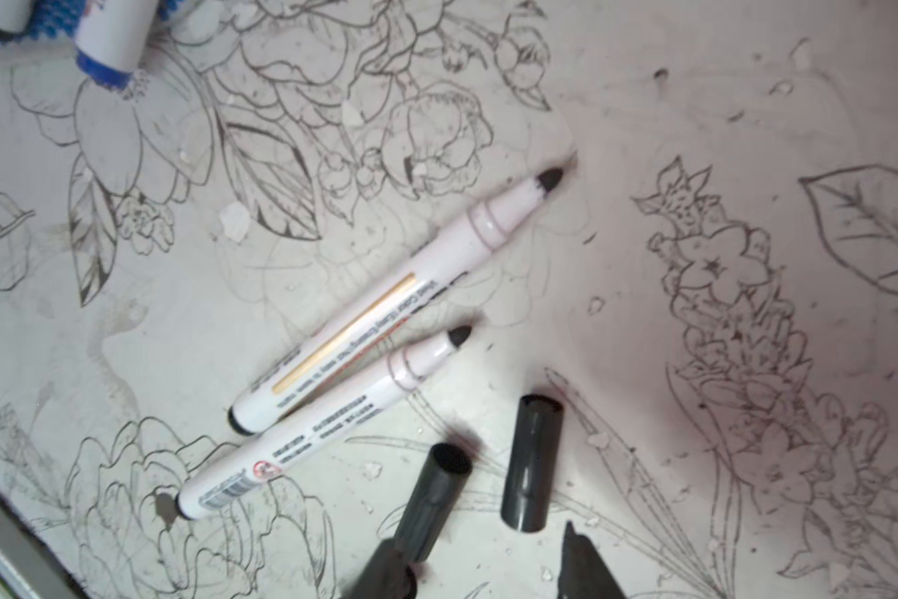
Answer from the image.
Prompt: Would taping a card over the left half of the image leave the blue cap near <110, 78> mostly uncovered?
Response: no

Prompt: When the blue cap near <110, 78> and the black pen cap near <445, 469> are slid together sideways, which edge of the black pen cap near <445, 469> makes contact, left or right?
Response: left

